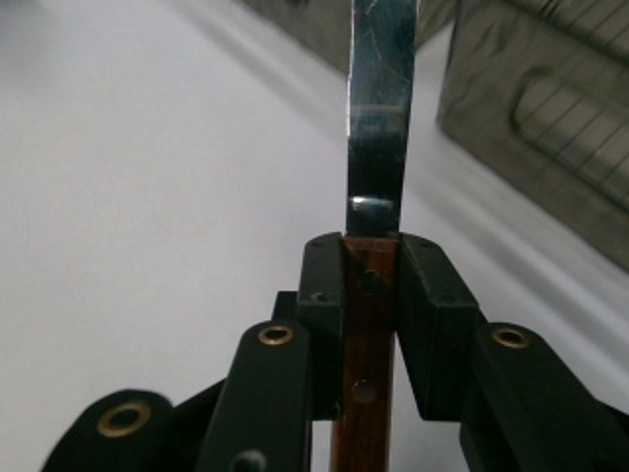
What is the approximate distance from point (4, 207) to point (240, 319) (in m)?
0.144

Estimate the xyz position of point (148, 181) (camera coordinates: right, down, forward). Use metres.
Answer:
(-0.081, -0.026, 0.210)

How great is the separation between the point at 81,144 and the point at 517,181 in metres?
0.215

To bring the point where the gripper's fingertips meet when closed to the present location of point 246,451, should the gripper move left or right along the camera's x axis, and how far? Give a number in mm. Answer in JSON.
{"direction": "left", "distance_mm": 19}

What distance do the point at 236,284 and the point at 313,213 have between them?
45 mm

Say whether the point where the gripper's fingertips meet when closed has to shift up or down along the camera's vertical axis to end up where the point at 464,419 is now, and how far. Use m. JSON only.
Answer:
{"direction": "down", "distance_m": 0.025}

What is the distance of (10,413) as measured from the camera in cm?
17.5

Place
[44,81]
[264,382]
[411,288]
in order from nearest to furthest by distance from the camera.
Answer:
[264,382] → [411,288] → [44,81]

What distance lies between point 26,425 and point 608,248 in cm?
23.5

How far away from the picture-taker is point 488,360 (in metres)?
0.062

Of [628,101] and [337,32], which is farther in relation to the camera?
[337,32]

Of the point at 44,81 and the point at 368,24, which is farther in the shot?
the point at 44,81

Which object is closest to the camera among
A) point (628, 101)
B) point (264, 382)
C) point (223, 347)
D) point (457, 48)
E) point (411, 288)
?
point (264, 382)

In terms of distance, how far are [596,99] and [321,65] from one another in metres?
0.138

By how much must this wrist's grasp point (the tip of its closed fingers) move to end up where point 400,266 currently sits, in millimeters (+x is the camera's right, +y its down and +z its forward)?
(6, 0, -22)

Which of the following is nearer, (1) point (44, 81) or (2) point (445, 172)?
(2) point (445, 172)

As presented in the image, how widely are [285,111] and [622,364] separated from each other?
0.176 m

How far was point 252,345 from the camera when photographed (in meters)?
0.066

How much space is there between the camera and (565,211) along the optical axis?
0.160m

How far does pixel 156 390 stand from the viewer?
16.8 cm

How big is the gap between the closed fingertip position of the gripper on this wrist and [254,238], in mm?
85

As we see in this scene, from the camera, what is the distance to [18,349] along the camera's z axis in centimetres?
18.6

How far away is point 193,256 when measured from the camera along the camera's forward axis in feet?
0.622

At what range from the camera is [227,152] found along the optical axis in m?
0.209

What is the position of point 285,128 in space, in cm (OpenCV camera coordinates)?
(-1.4, -5.2, 20.9)

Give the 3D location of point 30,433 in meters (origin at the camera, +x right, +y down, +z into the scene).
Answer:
(-0.112, 0.078, 0.171)

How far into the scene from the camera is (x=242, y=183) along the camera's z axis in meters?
0.200
